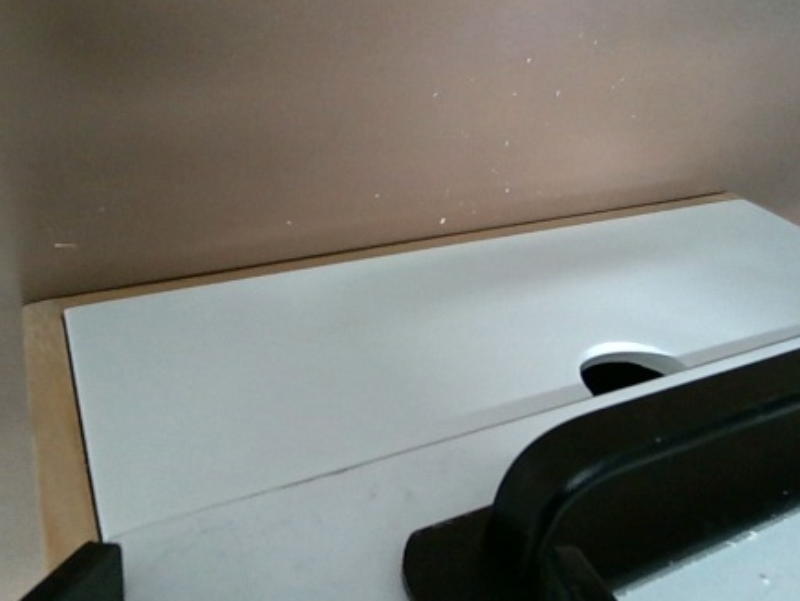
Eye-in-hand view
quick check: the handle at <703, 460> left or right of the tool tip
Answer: right
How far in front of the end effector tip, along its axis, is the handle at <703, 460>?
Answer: approx. 0.8 in
